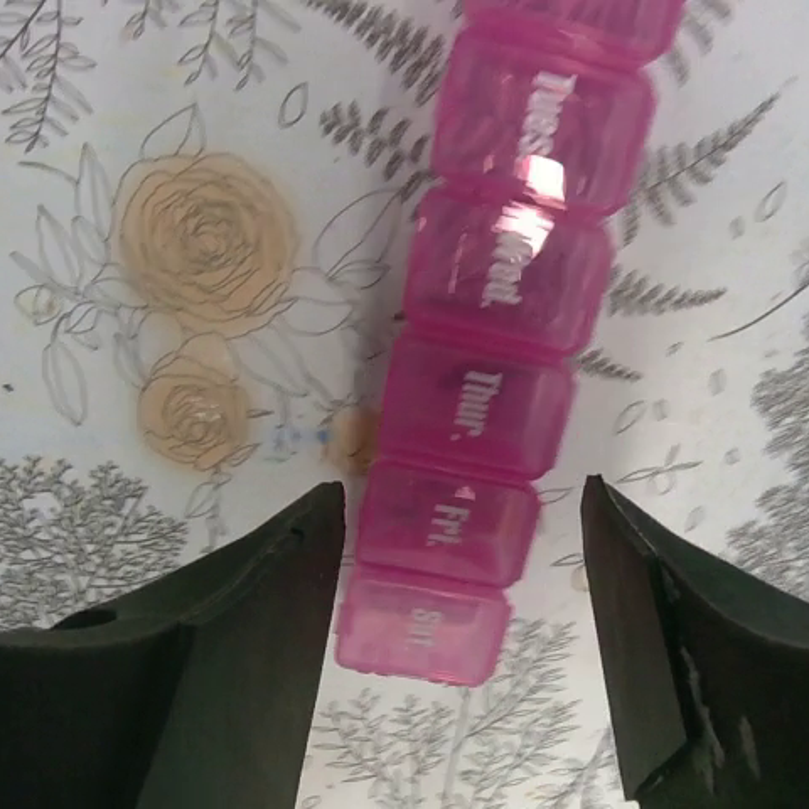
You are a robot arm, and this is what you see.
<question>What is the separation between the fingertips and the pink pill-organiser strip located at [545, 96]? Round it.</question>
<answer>0.08 m</answer>
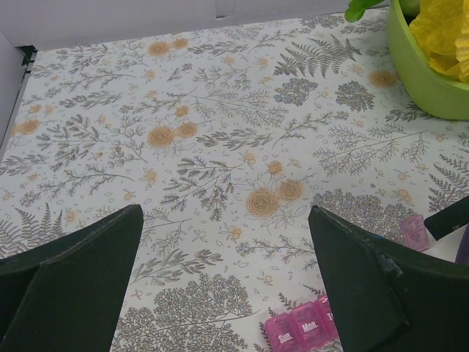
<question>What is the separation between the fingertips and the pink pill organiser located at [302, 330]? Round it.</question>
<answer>0.20 m</answer>
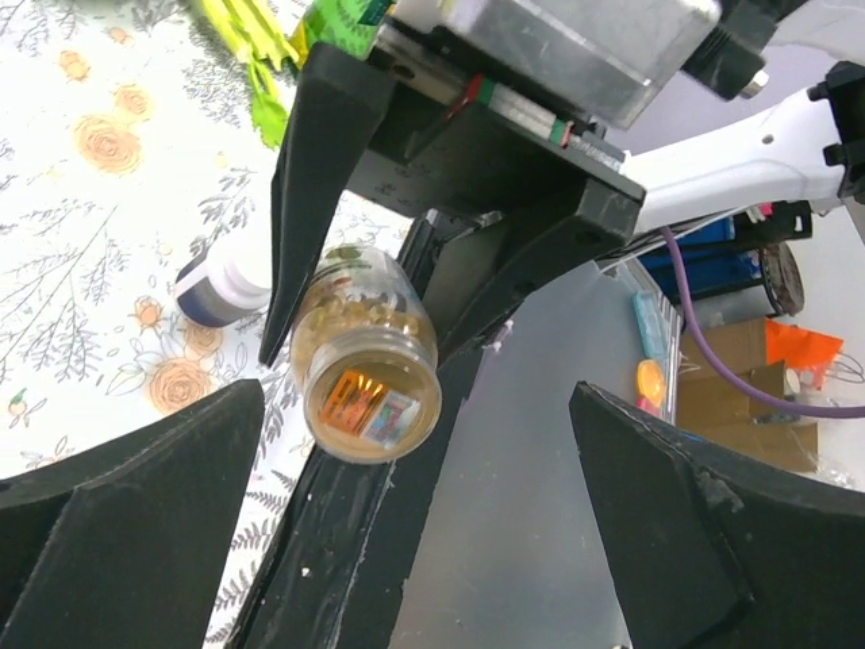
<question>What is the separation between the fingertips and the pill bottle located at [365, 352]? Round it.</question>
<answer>0.02 m</answer>
